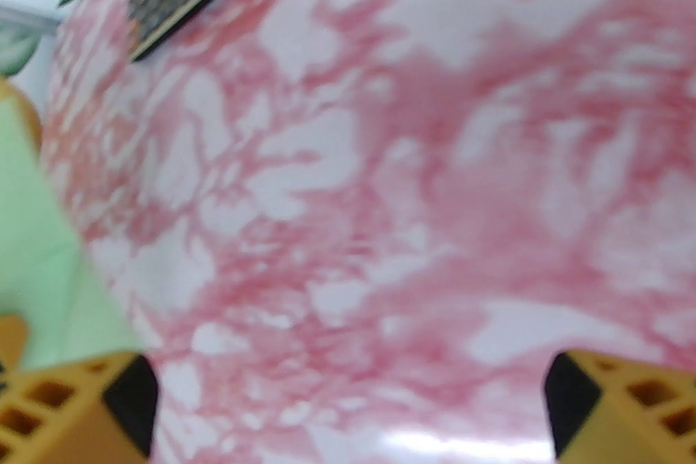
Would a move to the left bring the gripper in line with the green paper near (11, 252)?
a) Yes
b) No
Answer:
a)
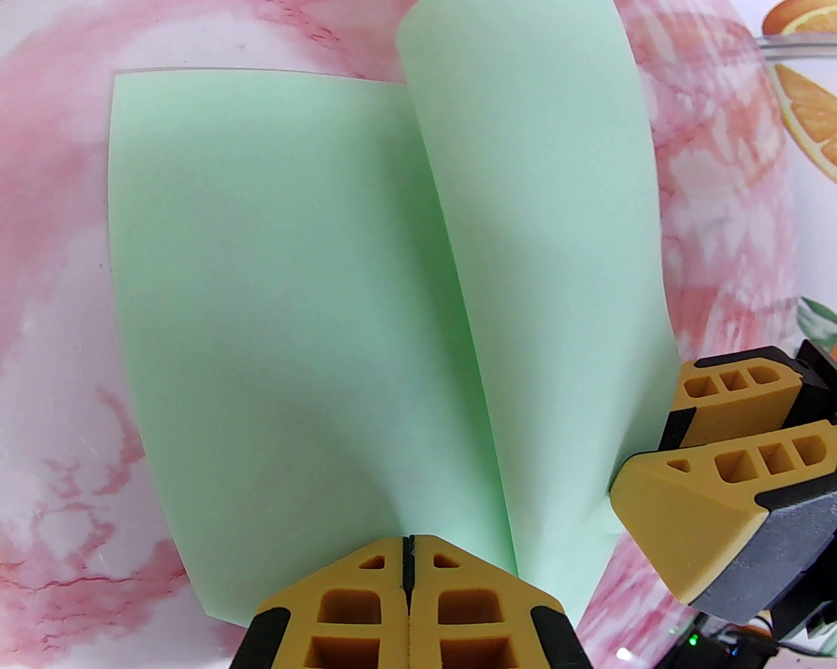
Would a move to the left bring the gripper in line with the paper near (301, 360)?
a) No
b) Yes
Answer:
b)
